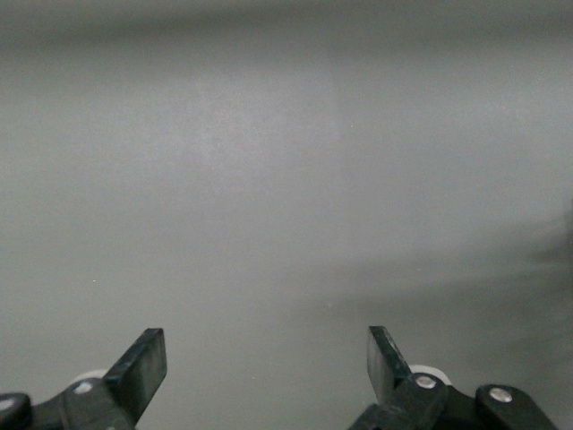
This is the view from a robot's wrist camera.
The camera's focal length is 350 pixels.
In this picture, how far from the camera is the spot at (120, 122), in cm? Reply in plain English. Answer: Close to 56 cm.
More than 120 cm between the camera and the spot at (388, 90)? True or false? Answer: False.
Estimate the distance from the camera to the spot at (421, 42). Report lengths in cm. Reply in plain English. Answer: Looks like 53 cm.
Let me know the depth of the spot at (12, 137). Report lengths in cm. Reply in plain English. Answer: Estimated at 56 cm.
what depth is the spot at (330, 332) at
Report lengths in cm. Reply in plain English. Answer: 58 cm, roughly.
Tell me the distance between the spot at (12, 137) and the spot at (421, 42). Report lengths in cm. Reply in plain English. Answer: Straight line: 67 cm.
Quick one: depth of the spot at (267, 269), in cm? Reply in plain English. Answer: Somewhere near 58 cm.
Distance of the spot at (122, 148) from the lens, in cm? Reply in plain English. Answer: Approximately 56 cm.
